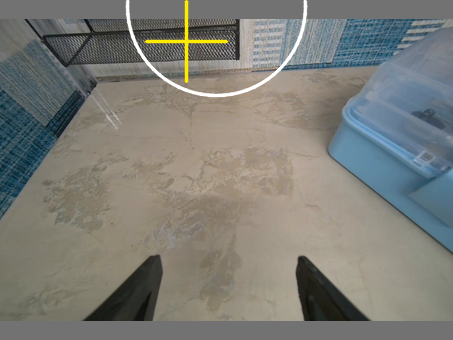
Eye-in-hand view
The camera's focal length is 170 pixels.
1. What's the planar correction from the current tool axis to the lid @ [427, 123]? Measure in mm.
Shift 187 mm to the right and 50 mm up.
